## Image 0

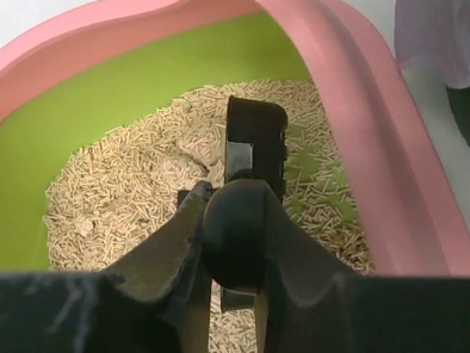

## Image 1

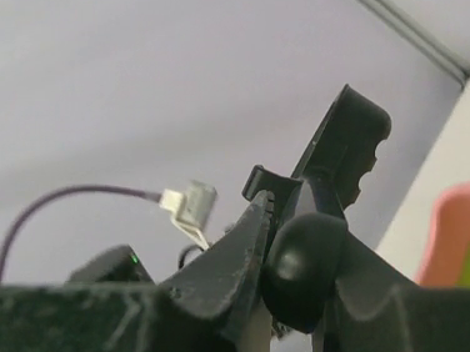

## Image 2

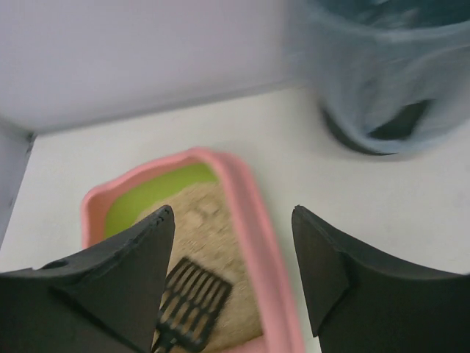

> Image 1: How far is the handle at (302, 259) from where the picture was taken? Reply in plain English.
Measured from the camera, the handle at (302, 259) is 3.5 inches away.
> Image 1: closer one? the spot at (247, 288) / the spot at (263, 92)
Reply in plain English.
The spot at (247, 288) and the spot at (263, 92) differ in depth, and the closer of them is the spot at (247, 288).
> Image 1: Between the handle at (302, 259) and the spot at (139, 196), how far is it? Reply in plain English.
A straight line from the spot at (139, 196) to the handle at (302, 259) would be 28.9 inches long.
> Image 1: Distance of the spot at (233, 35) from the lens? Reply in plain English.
The range from the camera to the spot at (233, 35) is 32.2 inches.
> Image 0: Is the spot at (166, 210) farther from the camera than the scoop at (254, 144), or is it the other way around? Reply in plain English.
In terms of distance to the camera, between the spot at (166, 210) and the scoop at (254, 144) the larger belongs to the spot at (166, 210).
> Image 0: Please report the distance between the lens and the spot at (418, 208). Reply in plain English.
The depth of the spot at (418, 208) is 6.9 inches.
